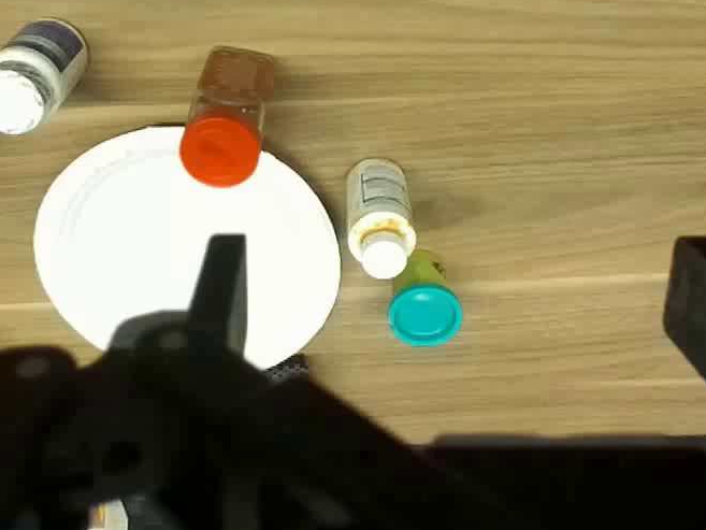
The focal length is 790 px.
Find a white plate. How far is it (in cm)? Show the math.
Pixel: (129, 217)
Opposite edges: (36, 226), (340, 261)
Size in the image = √((340 − 36)² + (261 − 226)²) = 306 px
Real size ≈ 21.5 cm
Distance from the camera = focal length × real size ÷ size in the image = 790 × 21.5 ÷ 306 = 55.5 cm
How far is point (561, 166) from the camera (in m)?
0.54
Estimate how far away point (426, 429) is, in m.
0.66
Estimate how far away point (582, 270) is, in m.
0.58
